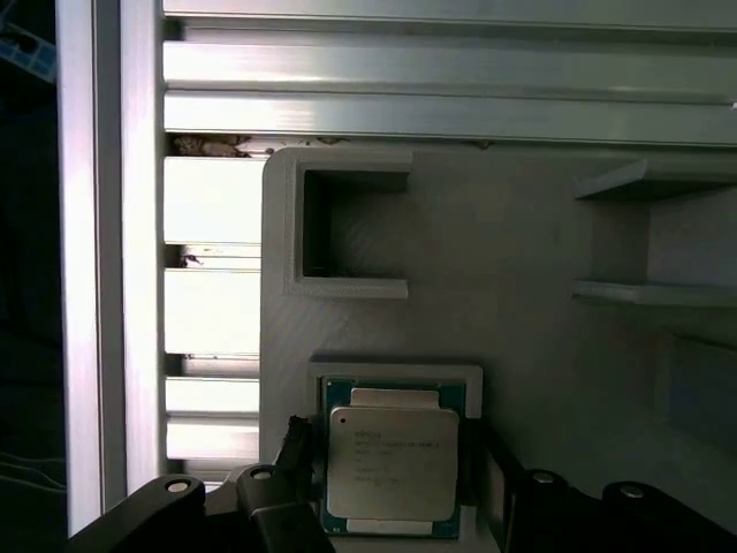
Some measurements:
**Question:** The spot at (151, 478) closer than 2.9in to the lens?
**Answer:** No

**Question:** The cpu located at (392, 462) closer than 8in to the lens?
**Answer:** Yes

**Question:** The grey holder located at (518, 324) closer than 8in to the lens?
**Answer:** Yes

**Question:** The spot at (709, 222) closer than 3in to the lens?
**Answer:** No

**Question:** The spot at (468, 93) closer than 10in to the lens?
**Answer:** Yes

